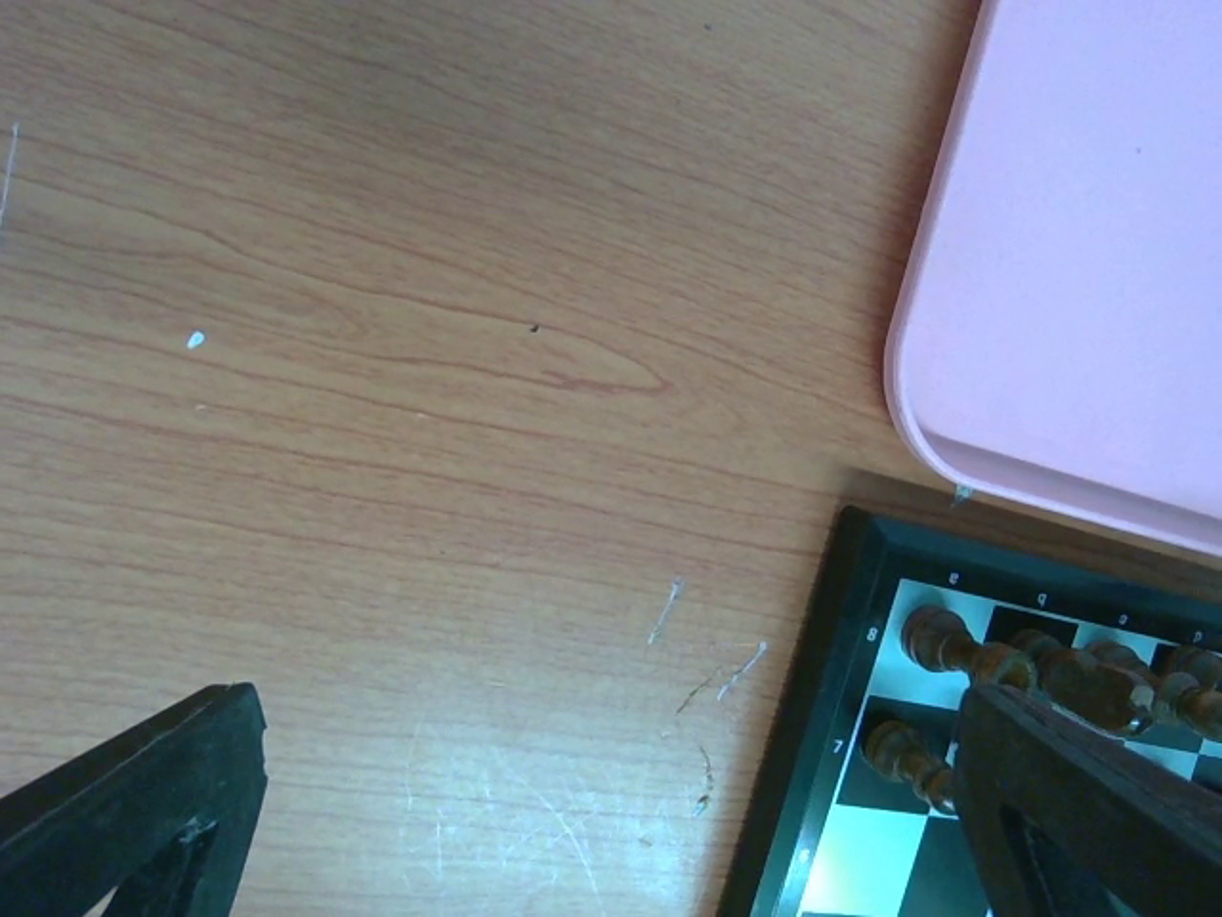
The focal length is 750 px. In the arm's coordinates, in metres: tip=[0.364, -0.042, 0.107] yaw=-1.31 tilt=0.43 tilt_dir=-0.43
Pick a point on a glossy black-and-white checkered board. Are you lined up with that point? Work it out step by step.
Glossy black-and-white checkered board: at (888, 858)
Going straight down, the gripper lands at: (503, 562)
Error right in the picture ~ 0.105 m
Error up in the picture ~ -0.088 m
Picture right, in the arm's axes = (cos(yaw), sin(yaw)) = (cos(-1.31), sin(-1.31)) = (0.258, -0.966)
Picture up, in the arm's axes = (-sin(yaw), cos(yaw)) = (0.966, 0.258)
Move = error right * picture right + error up * picture up = 0.105 * (0.258, -0.966) + (-0.088) * (0.966, 0.258) = (-0.058, -0.124) m
Target = tip + move = (0.364, -0.042) + (-0.058, -0.124) = (0.306, -0.166) m
Distance to move = sqrt((-0.058)**2 + (-0.124)**2) = 0.137 m
Lined up (within 0.02 m)? 0.137 >= 0.02, so no
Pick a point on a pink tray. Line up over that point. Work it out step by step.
Pink tray: at (1054, 344)
Going straight down, the gripper lands at: (503, 562)
Error right in the picture ~ 0.162 m
Error up in the picture ~ 0.055 m
Picture right, in the arm's axes = (cos(yaw), sin(yaw)) = (cos(-1.31), sin(-1.31)) = (0.258, -0.966)
Picture up, in the arm's axes = (-sin(yaw), cos(yaw)) = (0.966, 0.258)
Move = error right * picture right + error up * picture up = 0.162 * (0.258, -0.966) + 0.055 * (0.966, 0.258) = (0.095, -0.142) m
Target = tip + move = (0.364, -0.042) + (0.095, -0.142) = (0.459, -0.184) m
Distance to move = sqrt(0.095**2 + (-0.142)**2) = 0.171 m
Lined up to begin with (within 0.02 m)? 0.171 >= 0.02, so no
